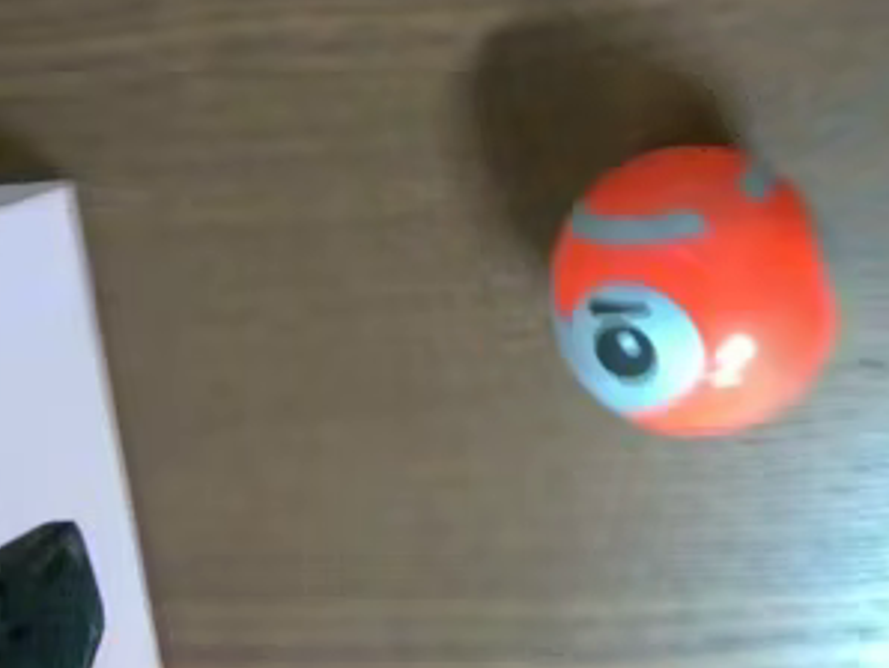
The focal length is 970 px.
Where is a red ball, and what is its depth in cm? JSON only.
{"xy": [696, 302], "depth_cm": 18.4}
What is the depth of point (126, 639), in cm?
24.2
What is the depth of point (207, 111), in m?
0.234
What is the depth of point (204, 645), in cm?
26.1
